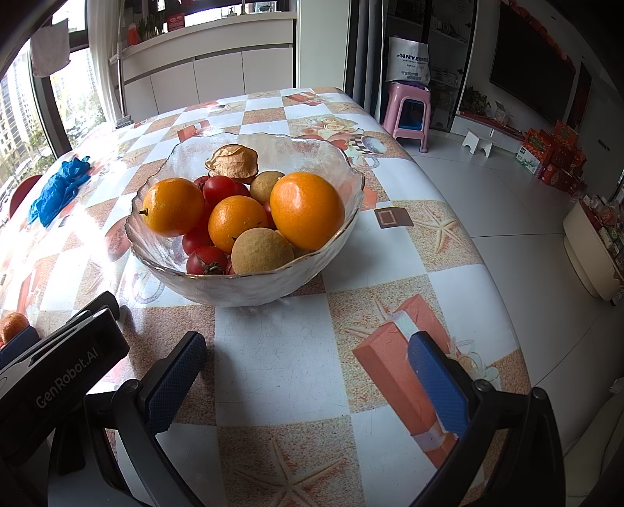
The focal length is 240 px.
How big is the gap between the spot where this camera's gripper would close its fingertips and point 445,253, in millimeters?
104

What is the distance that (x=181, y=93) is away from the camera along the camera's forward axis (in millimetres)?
1011

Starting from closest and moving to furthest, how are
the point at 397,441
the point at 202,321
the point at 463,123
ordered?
1. the point at 397,441
2. the point at 202,321
3. the point at 463,123

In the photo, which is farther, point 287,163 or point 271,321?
point 287,163

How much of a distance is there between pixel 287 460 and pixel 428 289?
0.382 ft

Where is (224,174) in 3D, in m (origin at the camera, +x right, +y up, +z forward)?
(-0.053, 0.060, 0.142)

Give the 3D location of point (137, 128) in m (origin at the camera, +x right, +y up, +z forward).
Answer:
(-0.326, 0.268, 0.322)

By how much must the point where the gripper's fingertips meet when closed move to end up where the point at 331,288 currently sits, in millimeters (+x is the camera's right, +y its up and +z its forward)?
(13, 25, 3)

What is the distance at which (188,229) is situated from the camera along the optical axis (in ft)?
0.386

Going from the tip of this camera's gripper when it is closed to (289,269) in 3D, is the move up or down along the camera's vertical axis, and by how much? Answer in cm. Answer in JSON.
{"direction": "up", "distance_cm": 3.5}

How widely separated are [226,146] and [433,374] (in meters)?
0.177

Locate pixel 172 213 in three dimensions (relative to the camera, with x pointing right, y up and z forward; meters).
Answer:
(-0.067, 0.027, 0.105)

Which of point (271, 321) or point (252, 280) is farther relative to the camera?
point (271, 321)

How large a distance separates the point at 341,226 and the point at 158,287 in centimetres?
11.6

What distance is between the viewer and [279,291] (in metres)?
0.100

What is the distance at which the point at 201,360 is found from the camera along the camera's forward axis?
0.333 feet

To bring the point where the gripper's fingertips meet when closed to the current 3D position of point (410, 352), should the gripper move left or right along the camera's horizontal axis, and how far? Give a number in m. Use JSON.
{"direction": "right", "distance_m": 0.050}

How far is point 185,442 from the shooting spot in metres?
0.080

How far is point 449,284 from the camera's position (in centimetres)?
12.8

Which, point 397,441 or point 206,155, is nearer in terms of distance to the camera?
point 397,441

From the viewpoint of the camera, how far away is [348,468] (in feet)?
0.253

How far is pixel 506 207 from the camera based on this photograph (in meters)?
1.126

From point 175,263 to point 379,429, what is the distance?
0.148 m

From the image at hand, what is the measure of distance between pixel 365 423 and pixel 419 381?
0.034 m

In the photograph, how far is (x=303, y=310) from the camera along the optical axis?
12.5 centimetres

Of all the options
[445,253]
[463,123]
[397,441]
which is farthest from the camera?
[463,123]

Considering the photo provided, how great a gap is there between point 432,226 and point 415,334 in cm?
9.0
